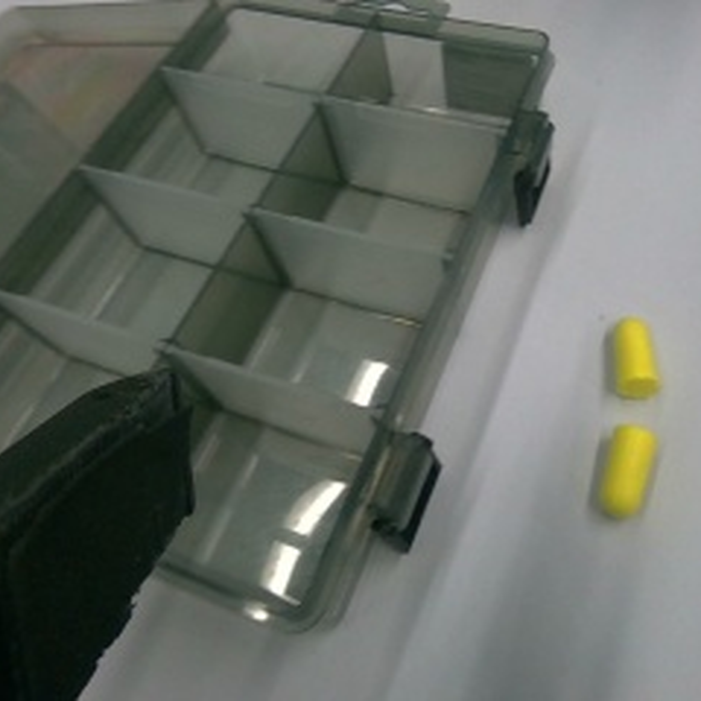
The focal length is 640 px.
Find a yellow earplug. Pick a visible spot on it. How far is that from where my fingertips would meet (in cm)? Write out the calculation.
Where the fingertips would meet: pixel (495, 392), depth ≈ 11.4 cm
Yellow earplug: pixel (632, 334), depth ≈ 19.3 cm
Forward = object depth - fingertip depth = 19.3 - 11.4 = 7.9 cm
Right of the fingertips ≈ 4.9 cm
Down from the fingertips ≈ -1.2 cm
Total distance = √(forward² + right² + down²) = √(7.9² + 4.9² + (-1.2)²) = 9.4 cm
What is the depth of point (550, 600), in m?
0.17
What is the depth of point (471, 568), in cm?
17.6
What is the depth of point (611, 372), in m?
0.20
